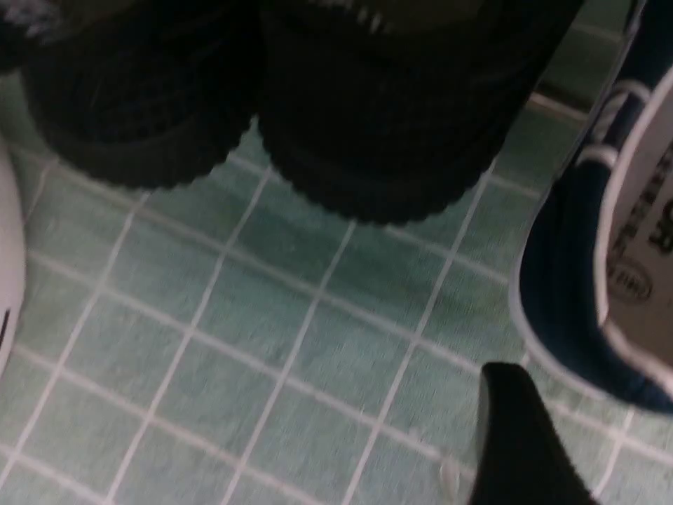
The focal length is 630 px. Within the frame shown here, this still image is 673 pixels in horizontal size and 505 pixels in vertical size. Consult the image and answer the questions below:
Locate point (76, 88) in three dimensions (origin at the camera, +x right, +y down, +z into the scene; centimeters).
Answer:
(-7.9, -5.0, 19.7)

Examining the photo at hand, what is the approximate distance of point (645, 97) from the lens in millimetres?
151

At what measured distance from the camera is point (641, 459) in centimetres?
26.1

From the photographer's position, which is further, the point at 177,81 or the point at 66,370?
the point at 66,370

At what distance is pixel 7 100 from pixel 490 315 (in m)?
0.253

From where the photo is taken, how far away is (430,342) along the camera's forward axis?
0.914ft

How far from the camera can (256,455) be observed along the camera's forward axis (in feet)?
0.912

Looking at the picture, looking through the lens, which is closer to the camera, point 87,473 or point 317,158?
point 317,158

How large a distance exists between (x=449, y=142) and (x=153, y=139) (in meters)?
0.095

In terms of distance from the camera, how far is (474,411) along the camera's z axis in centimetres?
27.1

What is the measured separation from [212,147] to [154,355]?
0.115m

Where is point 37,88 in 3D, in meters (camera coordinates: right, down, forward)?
(-0.093, -0.051, 0.203)

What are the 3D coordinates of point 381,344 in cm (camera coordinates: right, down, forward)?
(2.0, 4.1, 28.0)

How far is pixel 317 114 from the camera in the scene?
20.0cm

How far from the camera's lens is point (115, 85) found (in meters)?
0.196

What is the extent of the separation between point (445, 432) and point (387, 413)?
0.026 metres

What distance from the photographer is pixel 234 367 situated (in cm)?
28.6

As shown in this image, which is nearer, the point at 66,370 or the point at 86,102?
the point at 86,102

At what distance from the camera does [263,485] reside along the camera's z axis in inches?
10.85

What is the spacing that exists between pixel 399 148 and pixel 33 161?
0.202m

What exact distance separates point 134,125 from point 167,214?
0.101 m
